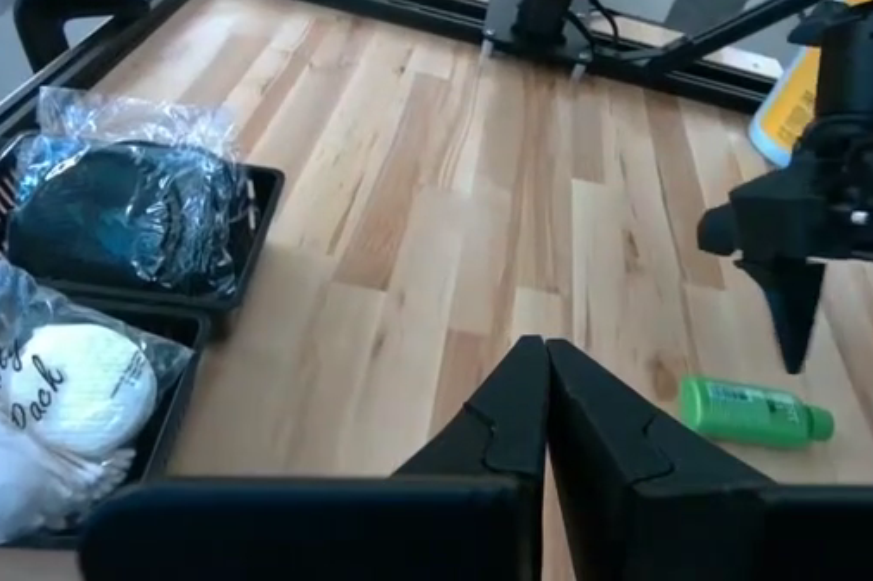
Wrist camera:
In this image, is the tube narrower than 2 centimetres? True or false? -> false
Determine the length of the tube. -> around 10.7 centimetres
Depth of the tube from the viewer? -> around 35.9 centimetres
